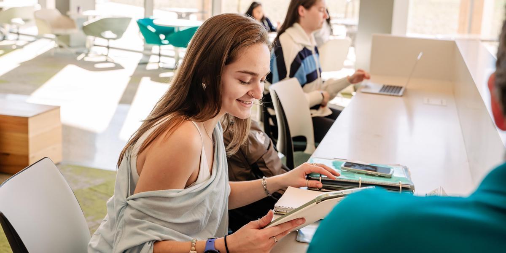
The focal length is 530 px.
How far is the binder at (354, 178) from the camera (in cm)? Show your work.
Opposite edges: (307, 176), (413, 183)
Real span across the view ≈ 34.3 cm
Span in pixels = √((413 − 307)² + (183 − 176)²) = 106 px
Depth = focal length × real span ÷ span in pixels = 530 × 34.3 ÷ 106 = 171.5 cm
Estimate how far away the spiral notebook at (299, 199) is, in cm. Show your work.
Opposite edges: (276, 213), (318, 191)
Real span across the view ≈ 14.7 cm
Span in pixels = √((318 − 276)² + (213 − 191)²) = 47 px
Depth = focal length × real span ÷ span in pixels = 530 × 14.7 ÷ 47 = 165.8 cm
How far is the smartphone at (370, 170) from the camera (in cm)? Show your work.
Opposite edges: (341, 166), (393, 172)
Real span across the view ≈ 17.5 cm
Span in pixels = √((393 − 341)² + (172 − 166)²) = 52 px
Depth = focal length × real span ÷ span in pixels = 530 × 17.5 ÷ 52 = 178.4 cm
